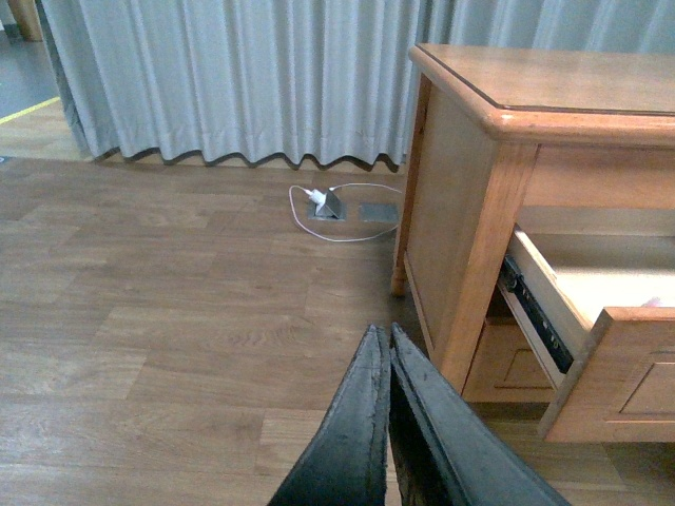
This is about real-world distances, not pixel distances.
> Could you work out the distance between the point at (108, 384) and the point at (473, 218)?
26.7 inches.
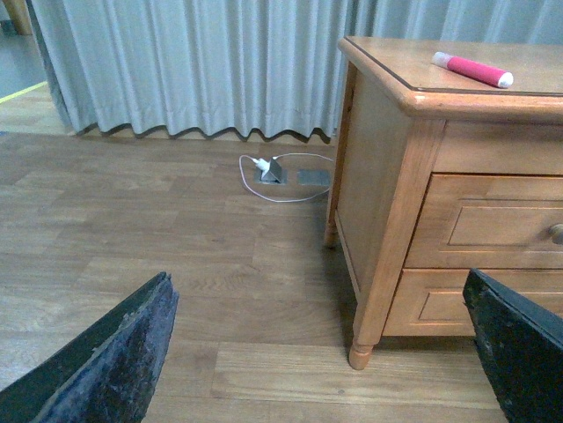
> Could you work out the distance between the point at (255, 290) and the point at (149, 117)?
40.0 inches.
